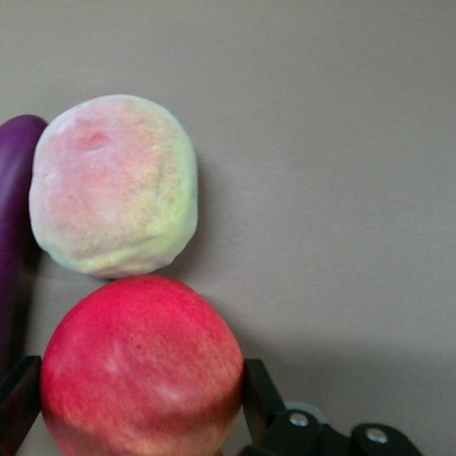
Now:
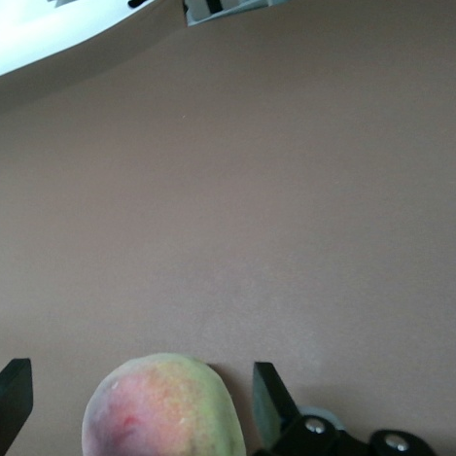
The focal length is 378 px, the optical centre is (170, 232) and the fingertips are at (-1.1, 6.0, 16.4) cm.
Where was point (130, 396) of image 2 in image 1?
[102, 114]
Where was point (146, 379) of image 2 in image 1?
[122, 104]
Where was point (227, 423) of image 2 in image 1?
[192, 172]
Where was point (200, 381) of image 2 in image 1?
[177, 126]
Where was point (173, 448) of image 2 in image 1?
[141, 167]
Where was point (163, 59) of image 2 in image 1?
out of view
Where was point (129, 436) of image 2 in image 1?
[95, 150]
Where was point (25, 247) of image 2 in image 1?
out of view
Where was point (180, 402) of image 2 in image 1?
[155, 132]
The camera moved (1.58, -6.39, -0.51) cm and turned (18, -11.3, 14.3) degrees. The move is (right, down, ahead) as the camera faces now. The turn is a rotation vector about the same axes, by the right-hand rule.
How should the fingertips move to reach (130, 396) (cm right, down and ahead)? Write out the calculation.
Same point in image 1: (102, 114)
Lens distortion: small
With the camera's turn undone = (102, 114) rotated by (-18, 11.3, -14.3) degrees = (167, 247)
Shift in y = 247 - 396 = -149 px
Pixels from centre = 247 - 232 = 15 px
Depth = (focal length * move down - pixels from centre * move ahead) / shift = (378 * (-6.39) - 15 * (-0.51)) / (-149) = (-2415.42 - (-7.65)) / (-149) = -2407.77 / (-149) = 16.2 cm
Right of the camera = (x - centre x) * depth / focal length = (130 - 170) * 16.2 / 378 = -1.7 cm
Down from the camera = (y - centre y) * depth / focal length = (396 - 232) * 16.2 / 378 = 7.0 cm
From the fingertips = (right, down, depth) - fingertips = (-1.7, 7.0, 16.2) - (-1.1, 6.0, 16.4) = (-0.6, 1.0, -0.2) cm
Would the fingertips close on that exact spot? maybe
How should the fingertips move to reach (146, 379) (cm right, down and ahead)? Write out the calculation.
Same point in image 1: (122, 104)
Lens distortion: small
With the camera's turn undone = (122, 104) rotated by (-18, 11.3, -14.3) degrees = (183, 233)
Shift in y = 233 - 379 = -146 px
Pixels from centre = 233 - 232 = 1 px
Depth = (focal length * move down - pixels from centre * move ahead) / shift = (378 * (-6.39) - 1 * (-0.51)) / (-146) = (-2415.42 - (-0.51)) / (-146) = -2414.91 / (-146) = 16.5 cm
Right of the camera = (x - centre x) * depth / focal length = (146 - 170) * 16.5 / 378 = -1.0 cm
Down from the camera = (y - centre y) * depth / focal length = (379 - 232) * 16.5 / 378 = 6.4 cm
From the fingertips = (right, down, depth) - fingertips = (-1.0, 6.4, 16.5) - (-1.1, 6.0, 16.4) = (0.1, 0.4, 0.1) cm
Would the fingertips close on that exact spot? yes
